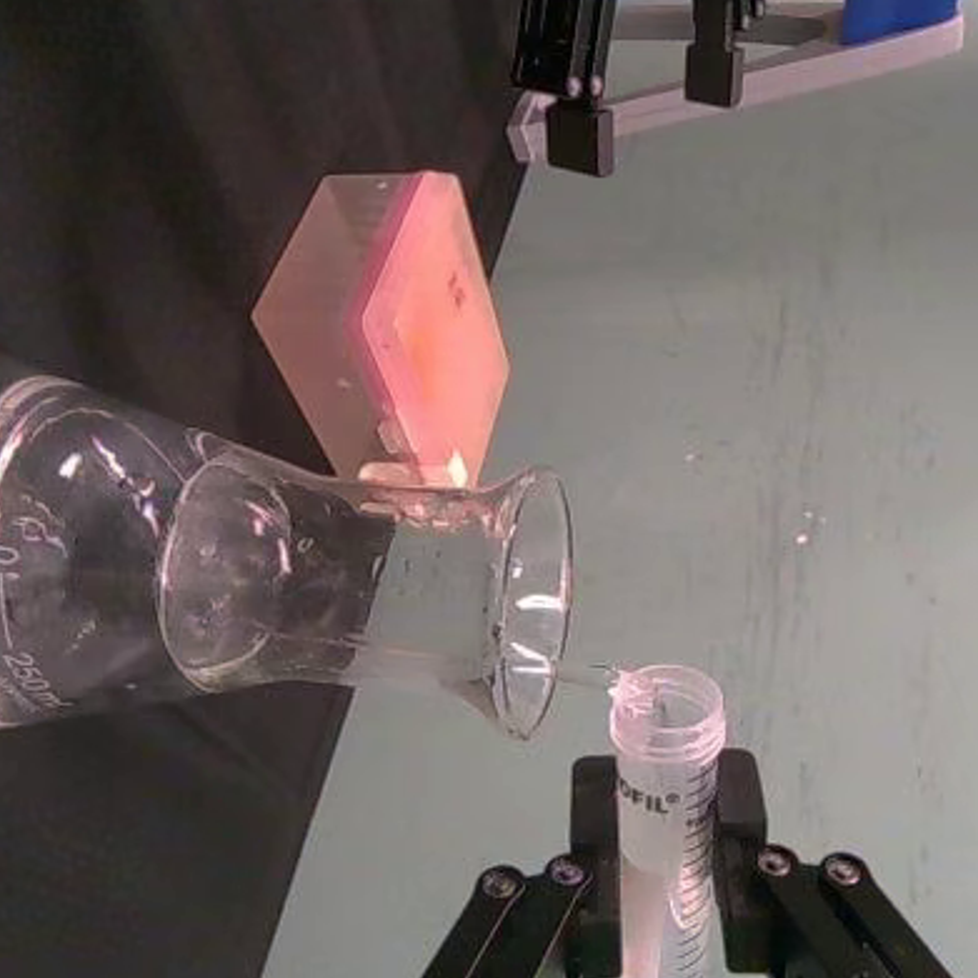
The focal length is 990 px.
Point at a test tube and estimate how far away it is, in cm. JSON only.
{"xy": [669, 731], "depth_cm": 14.4}
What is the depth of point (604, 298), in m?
1.040
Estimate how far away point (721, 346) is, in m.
0.986
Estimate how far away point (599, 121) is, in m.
0.266
